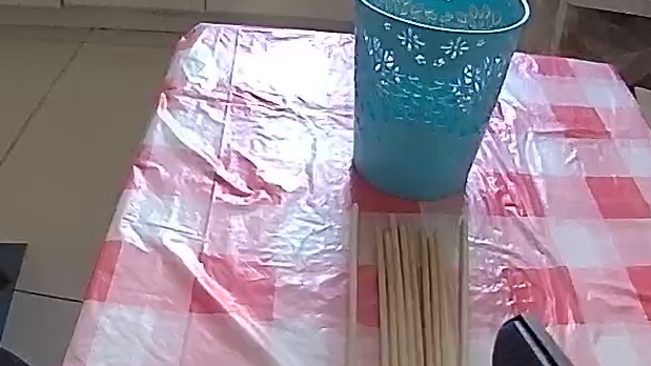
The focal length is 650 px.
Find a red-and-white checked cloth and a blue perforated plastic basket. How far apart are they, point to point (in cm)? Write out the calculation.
Red-and-white checked cloth: pixel (207, 349), depth ≈ 41.6 cm
Blue perforated plastic basket: pixel (423, 36), depth ≈ 44.0 cm
Gap across the image ≈ 26.2 cm
Depth gap = 44.0 - 41.6 = 2.4 cm
Straight-line distance = sqrt(gap across the image^2 + depth gap^2) = sqrt(26.2^2 + 2.4^2) = 26.3 cm
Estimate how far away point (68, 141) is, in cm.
131.1
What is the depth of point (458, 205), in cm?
53.5
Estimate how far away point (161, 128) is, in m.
0.610
